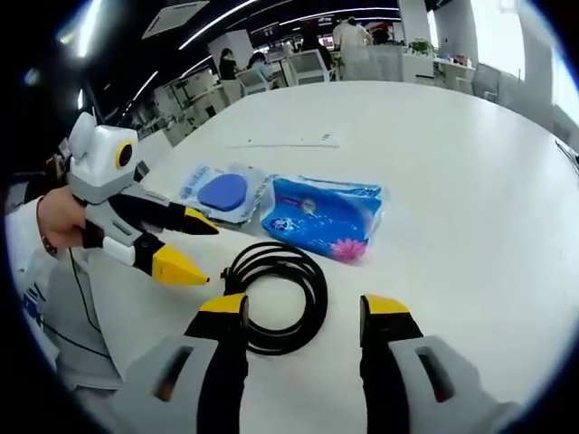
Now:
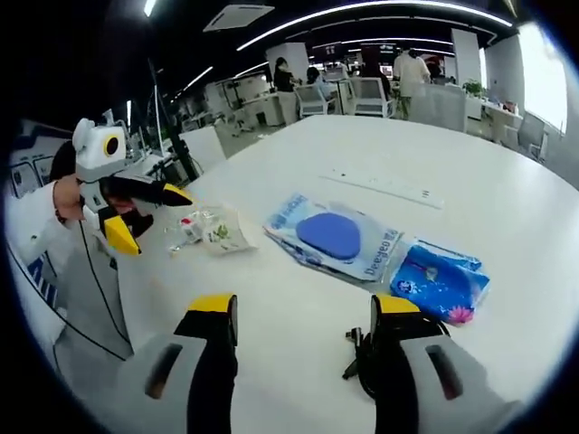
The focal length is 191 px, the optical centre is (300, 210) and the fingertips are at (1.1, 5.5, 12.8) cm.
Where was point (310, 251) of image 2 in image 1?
[204, 210]
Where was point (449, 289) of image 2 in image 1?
[333, 221]
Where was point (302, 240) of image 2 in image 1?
[201, 202]
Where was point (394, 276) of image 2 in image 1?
[267, 215]
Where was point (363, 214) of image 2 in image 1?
[252, 168]
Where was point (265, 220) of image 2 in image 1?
[177, 194]
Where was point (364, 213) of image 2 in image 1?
[253, 167]
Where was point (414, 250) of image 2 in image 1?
[278, 184]
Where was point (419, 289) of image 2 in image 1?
[296, 225]
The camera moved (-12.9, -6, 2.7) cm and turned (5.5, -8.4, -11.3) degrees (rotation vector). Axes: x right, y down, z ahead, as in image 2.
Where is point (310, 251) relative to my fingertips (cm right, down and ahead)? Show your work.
Match in image 1: (204, 210)
Lens distortion: too large to triangulate
Depth ~ 27.7 cm
Right of the camera ~ 1.6 cm
Down from the camera ~ 6.1 cm
Offset = (right, down, depth) - fingertips = (1.6, 6.1, 27.7) - (1.1, 5.5, 12.8) = (0.5, 0.6, 14.9) cm
Would the fingertips close on that exact spot? no
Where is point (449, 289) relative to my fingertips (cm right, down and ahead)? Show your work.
Match in image 1: (333, 221)
Lens distortion: too large to triangulate
Depth ~ 17.3 cm
Right of the camera ~ 19.1 cm
Down from the camera ~ 10.2 cm
Offset = (right, down, depth) - fingertips = (19.1, 10.2, 17.3) - (1.1, 5.5, 12.8) = (18.0, 4.7, 4.5) cm
Would the fingertips close on that exact spot? no
